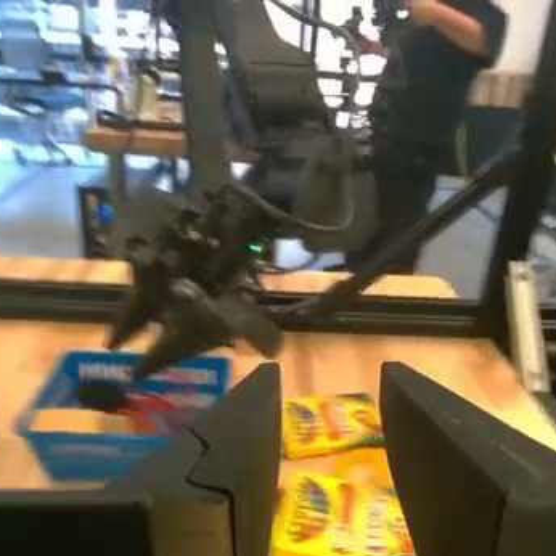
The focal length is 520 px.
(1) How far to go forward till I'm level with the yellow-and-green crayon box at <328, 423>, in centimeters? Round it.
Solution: 31 centimeters
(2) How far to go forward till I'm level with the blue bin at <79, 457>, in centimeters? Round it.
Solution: 22 centimeters
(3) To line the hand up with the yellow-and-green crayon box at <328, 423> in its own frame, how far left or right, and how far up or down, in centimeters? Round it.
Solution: right: 3 centimeters, down: 22 centimeters
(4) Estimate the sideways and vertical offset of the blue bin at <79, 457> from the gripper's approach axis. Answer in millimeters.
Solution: left: 165 millimeters, down: 189 millimeters
